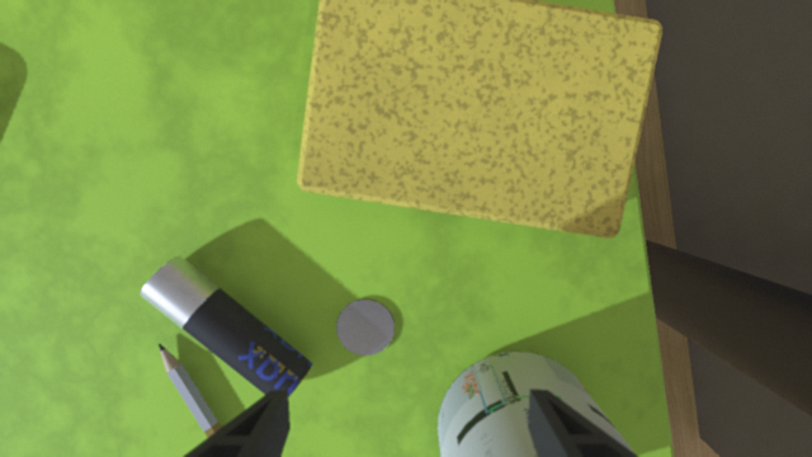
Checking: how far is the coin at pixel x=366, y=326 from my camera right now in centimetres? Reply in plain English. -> From where the picture was taken, the coin at pixel x=366, y=326 is about 21.3 cm away.
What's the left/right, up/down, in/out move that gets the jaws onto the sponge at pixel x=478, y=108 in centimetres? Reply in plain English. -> Along the gripper's own axes, the sponge at pixel x=478, y=108 is offset from the fingertips by 2.3 cm right, 8.0 cm up and 4.4 cm forward.
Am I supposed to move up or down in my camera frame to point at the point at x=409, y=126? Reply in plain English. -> To point straight at the point at x=409, y=126, the robot's hand shifts in its camera picture up.
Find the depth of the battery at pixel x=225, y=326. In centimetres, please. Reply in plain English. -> Seen from the camera, the battery at pixel x=225, y=326 lies at a depth of 19.4 cm.
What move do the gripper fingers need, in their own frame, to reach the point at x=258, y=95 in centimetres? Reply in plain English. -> Relative to the gripper's fingertips, the point at x=258, y=95 is positioned 6.0 cm left, 8.6 cm up and 8.6 cm forward.
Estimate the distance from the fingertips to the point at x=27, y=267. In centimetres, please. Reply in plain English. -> The distance separating the point at x=27, y=267 from the fingertips is 18.0 cm.
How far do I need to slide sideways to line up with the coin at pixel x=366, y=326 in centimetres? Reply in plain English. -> To line the gripper up with the coin at pixel x=366, y=326, it needs to move 1.8 cm left.
